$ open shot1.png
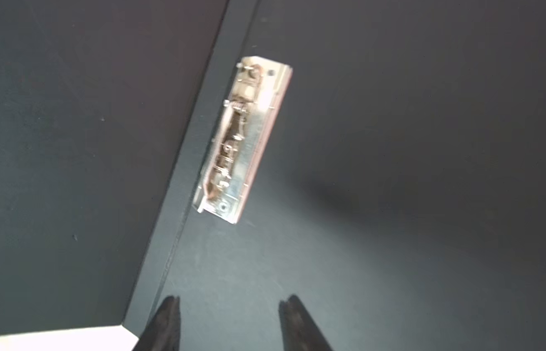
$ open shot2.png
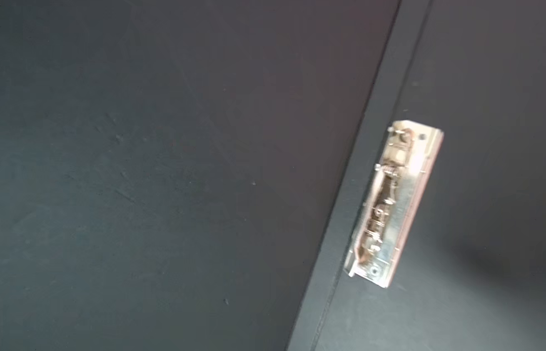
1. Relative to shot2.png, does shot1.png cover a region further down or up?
Down.
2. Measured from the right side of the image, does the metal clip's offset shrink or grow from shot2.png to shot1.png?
Grow.
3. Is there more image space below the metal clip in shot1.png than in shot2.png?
Yes.
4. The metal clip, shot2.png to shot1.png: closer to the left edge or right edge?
Left edge.
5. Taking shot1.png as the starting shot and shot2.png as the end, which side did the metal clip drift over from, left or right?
Left.
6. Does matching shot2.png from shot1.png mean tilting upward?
Yes.
